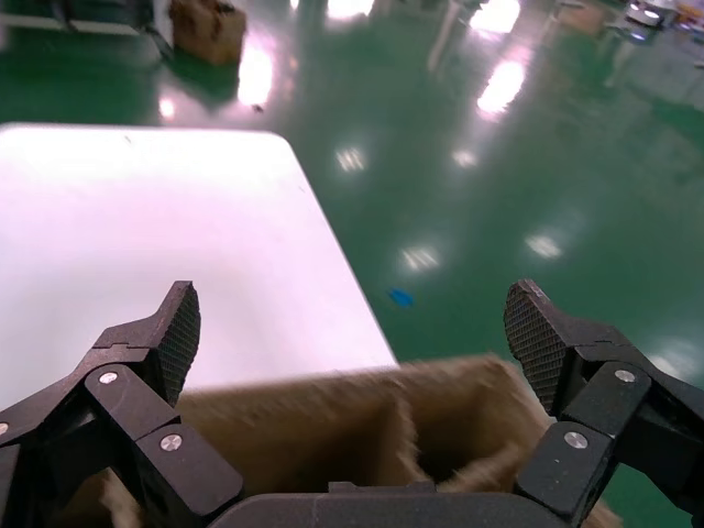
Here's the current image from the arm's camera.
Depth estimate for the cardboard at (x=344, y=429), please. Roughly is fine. 36 cm, roughly.
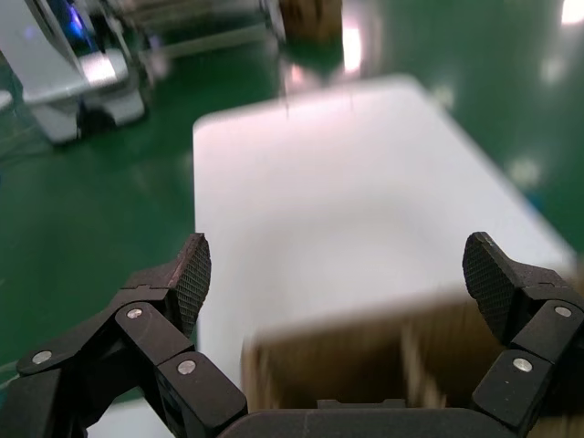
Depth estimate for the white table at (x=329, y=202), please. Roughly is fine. 74 cm, roughly.
